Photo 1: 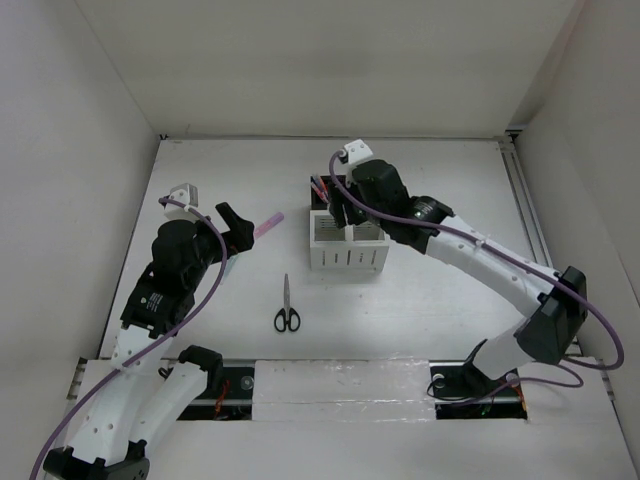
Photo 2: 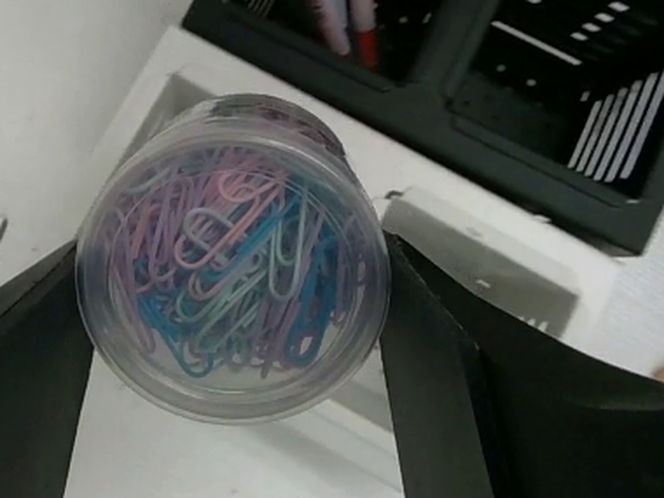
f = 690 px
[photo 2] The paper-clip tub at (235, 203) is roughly 58 mm across.
